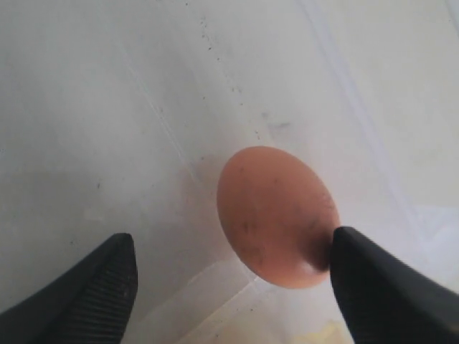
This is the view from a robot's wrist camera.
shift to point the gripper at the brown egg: 0.015 meters to the right, 0.014 meters up
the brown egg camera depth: 0.121 meters
